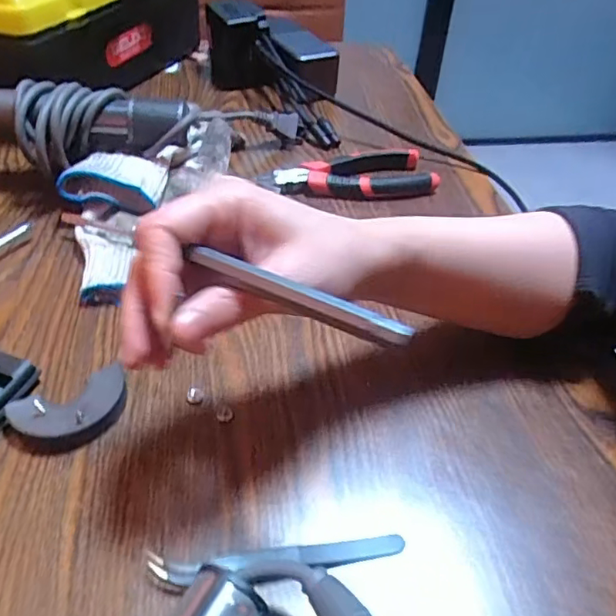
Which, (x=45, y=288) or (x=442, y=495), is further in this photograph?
(x=45, y=288)

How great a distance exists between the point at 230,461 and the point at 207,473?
0.014 metres

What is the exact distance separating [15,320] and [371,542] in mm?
260

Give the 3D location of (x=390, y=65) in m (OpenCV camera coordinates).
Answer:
(0.106, -0.311, 0.717)

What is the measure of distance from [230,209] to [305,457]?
5.72 inches

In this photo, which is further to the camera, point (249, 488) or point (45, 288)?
point (45, 288)

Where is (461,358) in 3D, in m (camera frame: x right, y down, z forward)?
(0.096, 0.032, 0.352)

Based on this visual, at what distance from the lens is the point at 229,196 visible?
0.754 ft

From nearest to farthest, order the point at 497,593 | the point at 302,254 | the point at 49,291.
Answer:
the point at 302,254 < the point at 497,593 < the point at 49,291

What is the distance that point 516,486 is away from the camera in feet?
0.969

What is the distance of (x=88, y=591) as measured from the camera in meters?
0.247

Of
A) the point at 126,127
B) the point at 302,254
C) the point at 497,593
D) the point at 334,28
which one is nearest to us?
the point at 302,254

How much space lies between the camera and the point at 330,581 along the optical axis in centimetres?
21.9

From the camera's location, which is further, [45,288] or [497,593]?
[45,288]

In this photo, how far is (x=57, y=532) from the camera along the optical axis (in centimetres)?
26.5

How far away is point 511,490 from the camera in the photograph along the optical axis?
29.3cm

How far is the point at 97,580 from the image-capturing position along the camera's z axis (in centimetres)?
25.0

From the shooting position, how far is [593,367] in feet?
1.133

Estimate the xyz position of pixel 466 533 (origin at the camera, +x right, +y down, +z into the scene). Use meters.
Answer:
(0.078, 0.111, 0.276)

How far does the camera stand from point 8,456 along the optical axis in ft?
0.954

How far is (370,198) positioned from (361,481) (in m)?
0.270

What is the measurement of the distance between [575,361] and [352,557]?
186mm

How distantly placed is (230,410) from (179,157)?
0.234 metres
